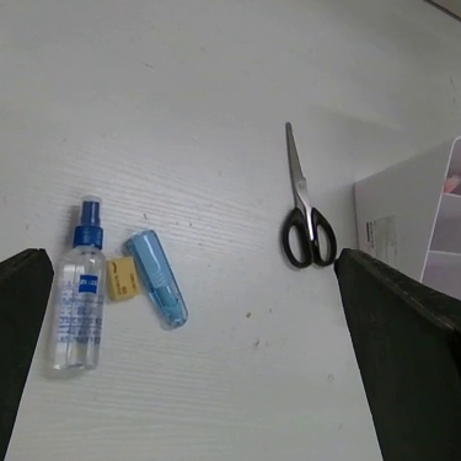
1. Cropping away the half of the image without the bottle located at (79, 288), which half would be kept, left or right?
left
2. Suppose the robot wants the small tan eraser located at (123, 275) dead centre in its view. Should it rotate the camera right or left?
left
